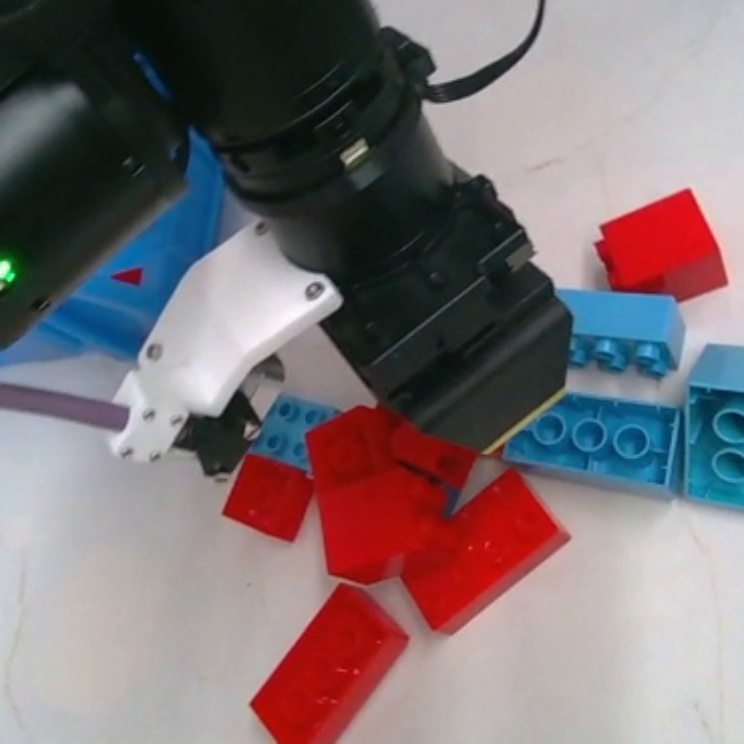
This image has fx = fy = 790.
Q1. The red lego at (662, 248) sideways from the fingers: how far?
A1. 11.7 cm to the right.

Q2. Shift needed to aim at the red plastic brick at (352, 642), excluding any forward motion?
A2. 0.4 cm to the left, then 18.3 cm down.

Q3. What lateral correction lines the TCP up with the blue brick at (742, 385)?
A3. 12.9 cm to the right.

Q4. I'd like the distance from the camera to the blue brick at (742, 385).
A4. 26.9 cm.

